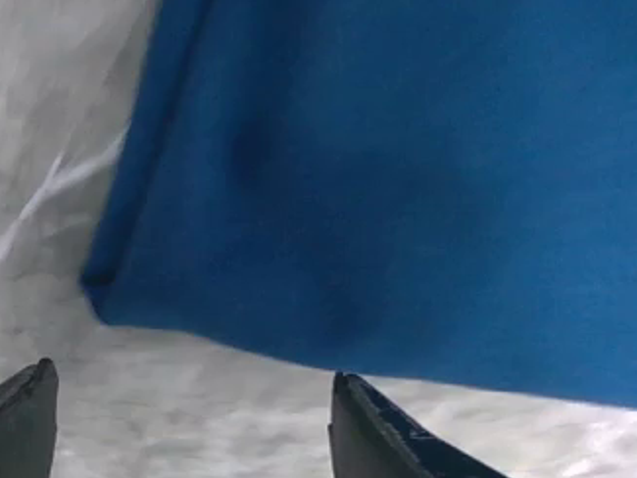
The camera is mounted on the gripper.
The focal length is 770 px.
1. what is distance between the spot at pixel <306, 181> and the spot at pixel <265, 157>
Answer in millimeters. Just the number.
11
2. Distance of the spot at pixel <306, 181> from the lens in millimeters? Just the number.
172
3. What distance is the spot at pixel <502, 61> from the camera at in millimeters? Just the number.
180
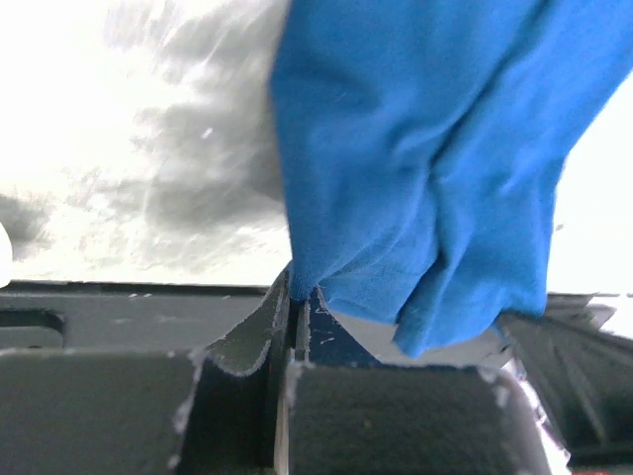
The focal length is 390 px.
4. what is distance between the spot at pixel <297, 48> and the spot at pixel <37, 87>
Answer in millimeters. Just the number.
88
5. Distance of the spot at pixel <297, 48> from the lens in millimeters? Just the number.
145
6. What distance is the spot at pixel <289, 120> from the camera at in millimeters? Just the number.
157
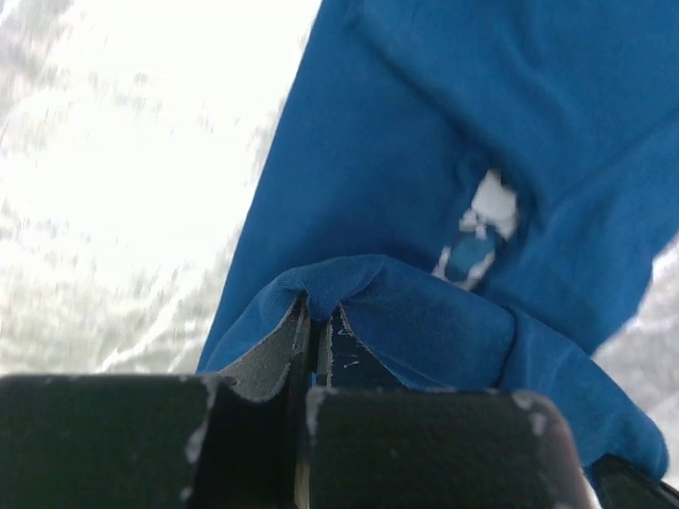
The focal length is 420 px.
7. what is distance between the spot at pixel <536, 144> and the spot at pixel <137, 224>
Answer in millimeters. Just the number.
197
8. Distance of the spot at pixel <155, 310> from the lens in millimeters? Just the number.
220
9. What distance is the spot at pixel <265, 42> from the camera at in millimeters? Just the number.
182
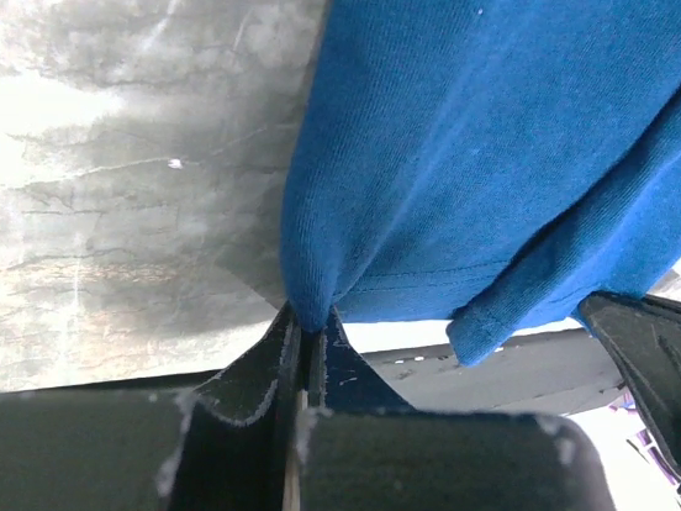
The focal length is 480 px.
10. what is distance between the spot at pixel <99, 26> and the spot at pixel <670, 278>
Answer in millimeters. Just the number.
292
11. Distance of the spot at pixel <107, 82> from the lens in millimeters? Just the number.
81
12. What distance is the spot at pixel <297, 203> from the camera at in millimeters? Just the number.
110
